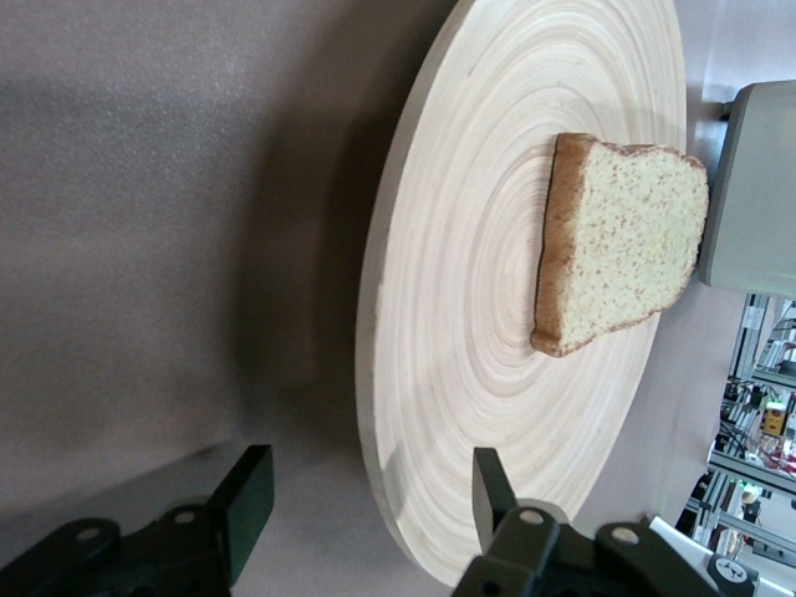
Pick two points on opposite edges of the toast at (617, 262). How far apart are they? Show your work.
True size ≈ 11.0 cm
Edge pixels: (607, 332), (636, 145)
Size in pixels = √((636 - 607)² + (332 - 145)²) = 189 px
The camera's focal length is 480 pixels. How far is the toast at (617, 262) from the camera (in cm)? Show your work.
Depth = focal length · true size / size in pixels = 480 · 11.0 / 189 = 27.9 cm
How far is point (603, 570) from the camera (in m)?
0.100
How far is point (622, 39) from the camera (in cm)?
23.8
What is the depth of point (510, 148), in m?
0.209
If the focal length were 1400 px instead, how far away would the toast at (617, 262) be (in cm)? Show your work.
Depth = focal length · true size / size in pixels = 1400 · 11.0 / 189 = 81.5 cm
